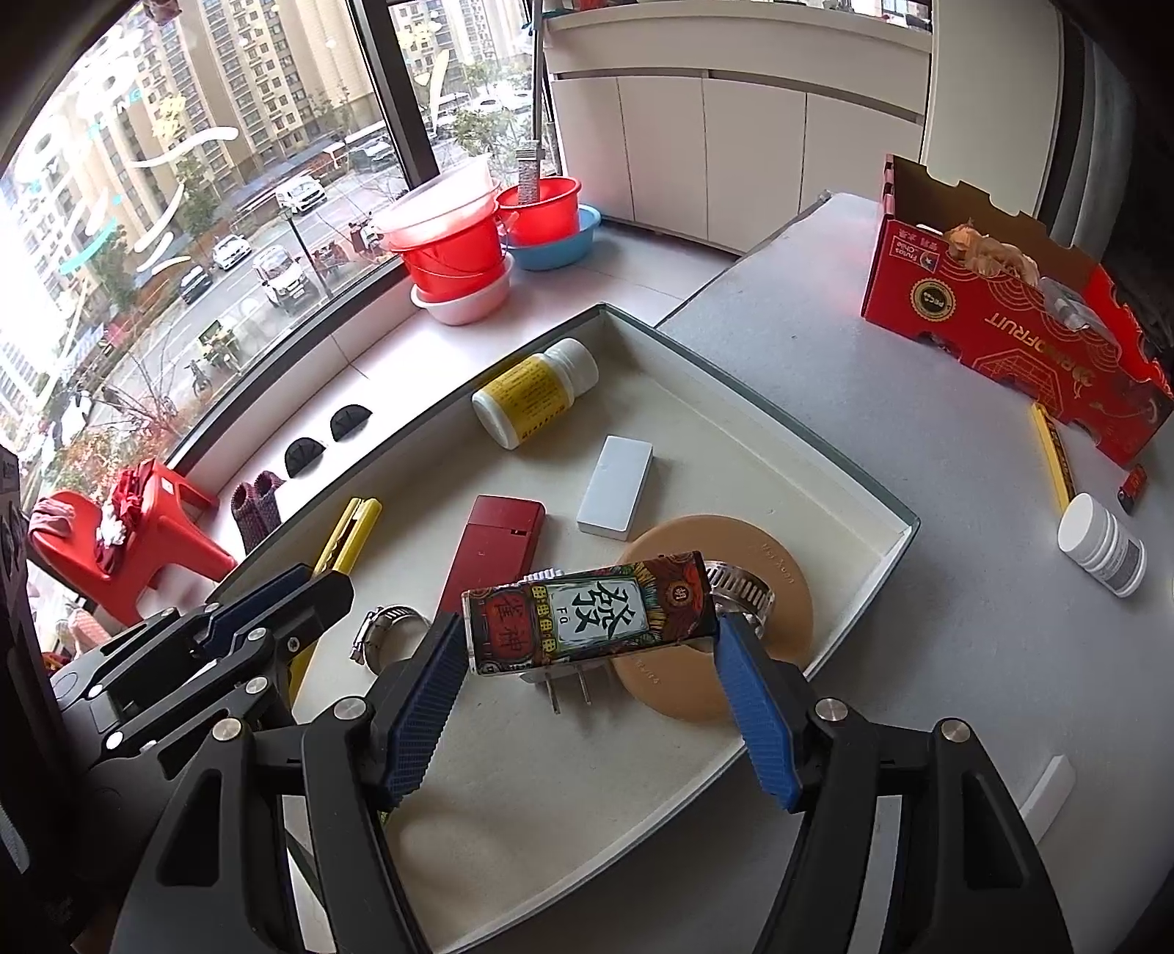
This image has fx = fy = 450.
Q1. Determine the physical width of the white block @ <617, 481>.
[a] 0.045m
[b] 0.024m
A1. [b] 0.024m

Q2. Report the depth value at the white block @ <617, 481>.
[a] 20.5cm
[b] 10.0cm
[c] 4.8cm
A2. [a] 20.5cm

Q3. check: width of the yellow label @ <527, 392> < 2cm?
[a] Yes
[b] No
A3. [b] No

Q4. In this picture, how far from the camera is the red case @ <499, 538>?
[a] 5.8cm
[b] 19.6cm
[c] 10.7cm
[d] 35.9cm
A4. [b] 19.6cm

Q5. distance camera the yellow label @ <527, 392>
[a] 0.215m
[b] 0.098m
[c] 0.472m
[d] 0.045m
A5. [a] 0.215m

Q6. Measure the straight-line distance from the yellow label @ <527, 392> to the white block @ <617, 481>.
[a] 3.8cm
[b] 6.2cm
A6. [b] 6.2cm

